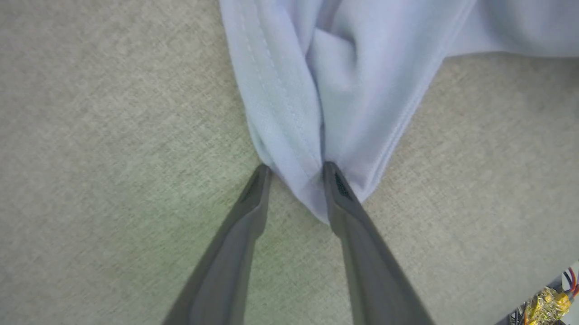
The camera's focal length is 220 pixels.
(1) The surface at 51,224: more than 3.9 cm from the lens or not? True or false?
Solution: True
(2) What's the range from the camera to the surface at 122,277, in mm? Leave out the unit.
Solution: 102
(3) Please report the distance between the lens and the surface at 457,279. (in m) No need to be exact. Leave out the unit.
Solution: 0.11
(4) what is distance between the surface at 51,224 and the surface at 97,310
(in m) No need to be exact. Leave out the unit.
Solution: 0.05
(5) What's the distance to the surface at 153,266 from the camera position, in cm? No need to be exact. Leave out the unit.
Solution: 10
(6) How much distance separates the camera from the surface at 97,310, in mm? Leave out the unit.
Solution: 105
